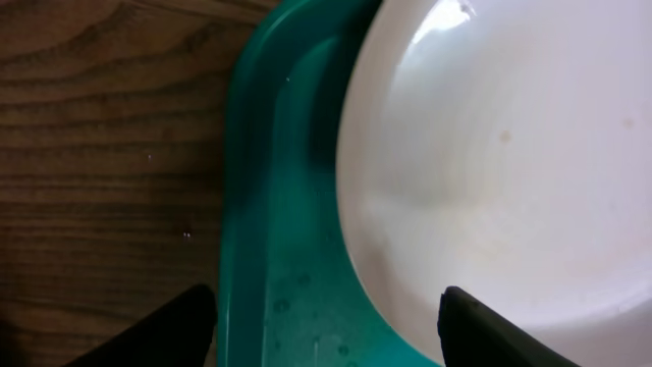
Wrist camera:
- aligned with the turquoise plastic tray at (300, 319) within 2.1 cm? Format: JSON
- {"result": false}
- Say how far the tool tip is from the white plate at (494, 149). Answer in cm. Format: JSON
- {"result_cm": 8.8}
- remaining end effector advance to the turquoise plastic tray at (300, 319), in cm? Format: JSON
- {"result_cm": 3.5}
